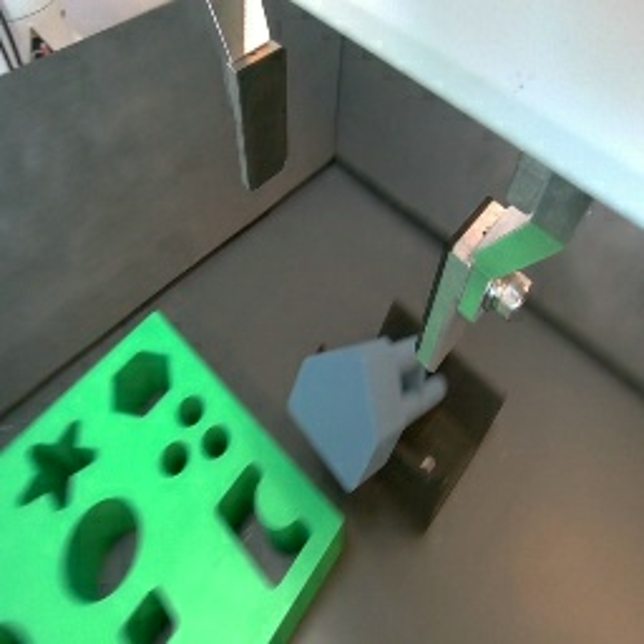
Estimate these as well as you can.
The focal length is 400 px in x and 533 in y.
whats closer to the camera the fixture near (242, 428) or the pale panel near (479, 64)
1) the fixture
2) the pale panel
2) the pale panel

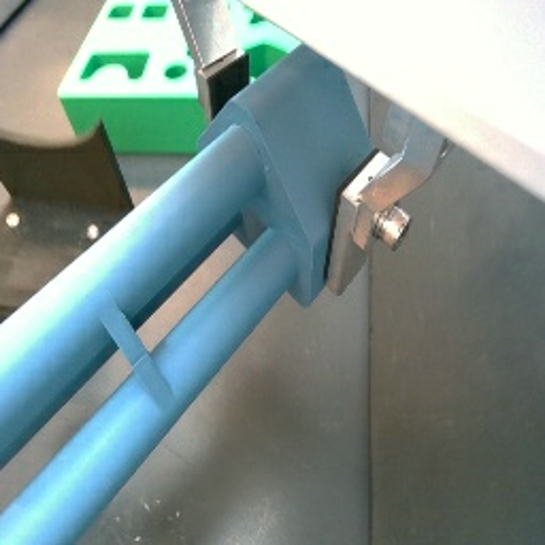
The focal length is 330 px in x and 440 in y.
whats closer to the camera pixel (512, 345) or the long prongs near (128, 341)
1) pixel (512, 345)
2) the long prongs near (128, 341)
2) the long prongs near (128, 341)

